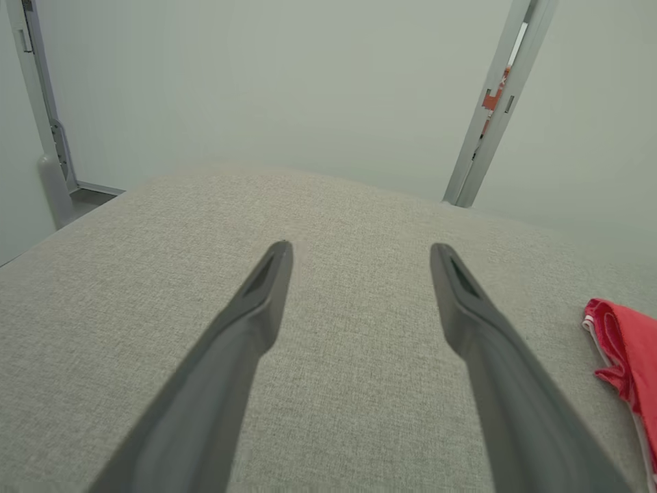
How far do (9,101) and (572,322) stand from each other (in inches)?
34.87

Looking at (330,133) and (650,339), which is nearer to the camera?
(650,339)

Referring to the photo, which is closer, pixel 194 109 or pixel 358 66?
pixel 358 66

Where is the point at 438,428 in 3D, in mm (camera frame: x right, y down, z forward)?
(66, 109, 199)

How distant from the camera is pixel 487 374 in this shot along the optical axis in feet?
0.217

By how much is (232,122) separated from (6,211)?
1.519ft

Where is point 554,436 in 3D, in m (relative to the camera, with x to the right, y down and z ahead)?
(0.037, 0.031, 0.052)

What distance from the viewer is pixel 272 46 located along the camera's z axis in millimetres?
687

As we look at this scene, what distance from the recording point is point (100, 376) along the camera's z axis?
20.6 centimetres

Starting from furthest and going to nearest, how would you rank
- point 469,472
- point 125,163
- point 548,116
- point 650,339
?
1. point 125,163
2. point 548,116
3. point 650,339
4. point 469,472

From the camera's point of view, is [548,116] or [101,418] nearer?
[101,418]

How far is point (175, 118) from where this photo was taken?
31.72 inches

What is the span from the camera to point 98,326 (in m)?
0.233

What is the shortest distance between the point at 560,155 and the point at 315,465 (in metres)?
0.795

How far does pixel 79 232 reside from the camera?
0.323 m

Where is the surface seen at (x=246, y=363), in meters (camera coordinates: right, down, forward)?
(-0.018, 0.025, 0.075)

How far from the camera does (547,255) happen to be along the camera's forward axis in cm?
37.5

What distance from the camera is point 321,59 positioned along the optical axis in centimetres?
68.3

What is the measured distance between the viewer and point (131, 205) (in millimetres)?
367

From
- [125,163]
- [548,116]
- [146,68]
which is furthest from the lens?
[125,163]

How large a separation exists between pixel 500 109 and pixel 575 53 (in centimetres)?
16.5

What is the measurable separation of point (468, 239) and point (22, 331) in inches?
15.62

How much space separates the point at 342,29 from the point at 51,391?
712mm
